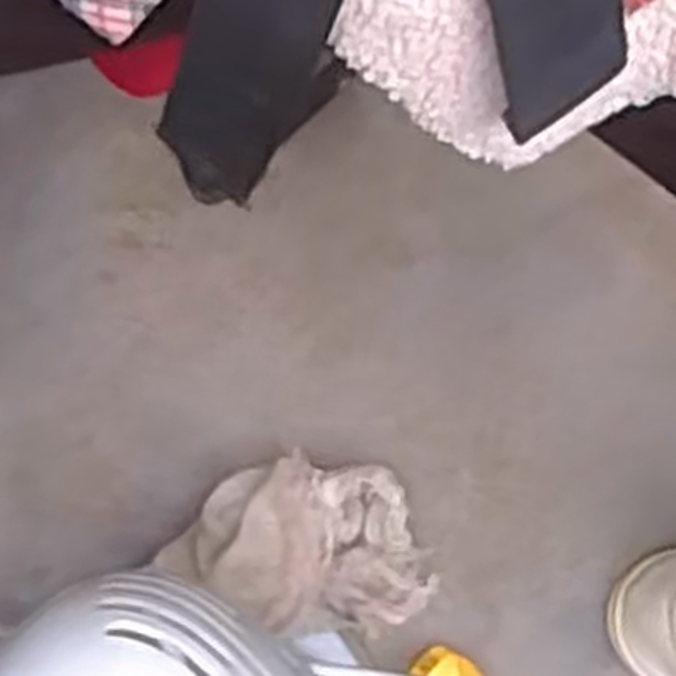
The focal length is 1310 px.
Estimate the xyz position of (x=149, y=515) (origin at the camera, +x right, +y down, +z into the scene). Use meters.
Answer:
(-0.097, 0.092, 0.669)

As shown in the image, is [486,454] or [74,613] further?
[486,454]

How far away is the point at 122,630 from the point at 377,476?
34.2cm

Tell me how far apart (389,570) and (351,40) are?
383 mm

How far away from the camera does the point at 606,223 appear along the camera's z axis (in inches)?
28.33

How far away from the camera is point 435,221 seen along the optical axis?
2.351 feet

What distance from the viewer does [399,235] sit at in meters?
0.714

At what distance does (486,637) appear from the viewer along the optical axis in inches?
26.08

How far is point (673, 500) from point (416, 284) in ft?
0.583

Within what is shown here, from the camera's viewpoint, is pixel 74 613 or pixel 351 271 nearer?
pixel 74 613

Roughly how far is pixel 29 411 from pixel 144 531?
0.090 meters

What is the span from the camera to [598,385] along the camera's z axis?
2.313ft

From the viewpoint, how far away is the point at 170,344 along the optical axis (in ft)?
2.287

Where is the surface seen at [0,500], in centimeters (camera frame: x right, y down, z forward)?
(-17.5, 8.5, 67.6)

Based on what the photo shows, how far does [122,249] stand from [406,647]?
260 millimetres

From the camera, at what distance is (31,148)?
0.723m

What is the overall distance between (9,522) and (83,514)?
0.126 feet

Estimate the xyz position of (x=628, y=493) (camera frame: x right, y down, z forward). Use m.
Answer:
(0.154, 0.083, 0.689)

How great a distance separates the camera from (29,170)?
2.365 feet

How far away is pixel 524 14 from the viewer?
292mm

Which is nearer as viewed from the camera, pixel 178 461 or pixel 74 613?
pixel 74 613
